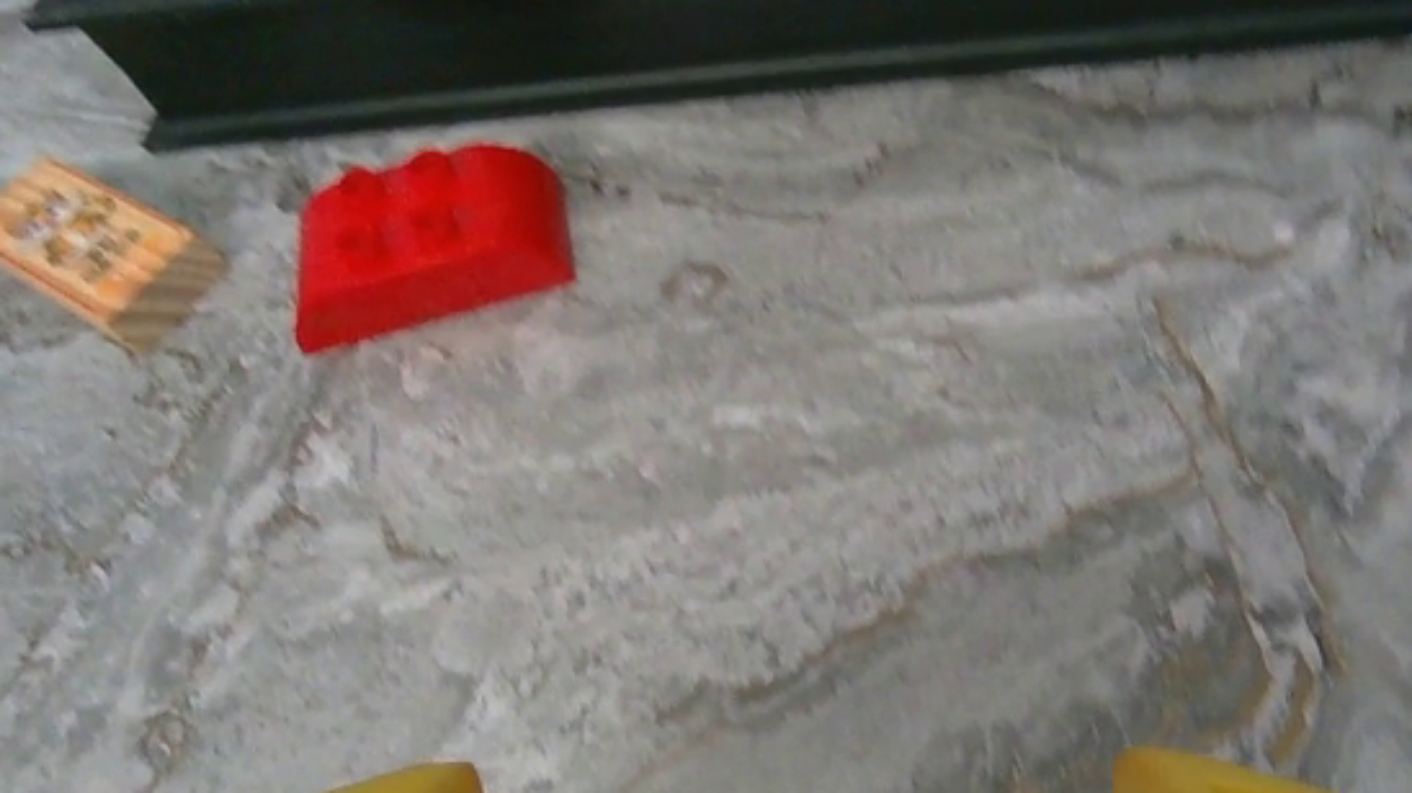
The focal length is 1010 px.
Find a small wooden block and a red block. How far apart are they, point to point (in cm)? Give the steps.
Small wooden block: pixel (81, 243), depth ≈ 23.4 cm
Red block: pixel (441, 233), depth ≈ 21.2 cm
Difference across the image ≈ 9.3 cm
Depth difference = 23.4 - 21.2 = 2.2 cm
Total distance = sqrt(difference across the image^2 + depth difference^2) = sqrt(9.3^2 + 2.2^2) = 9.6 cm
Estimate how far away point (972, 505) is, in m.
0.188
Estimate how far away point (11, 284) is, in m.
0.251
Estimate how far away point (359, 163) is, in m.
0.255
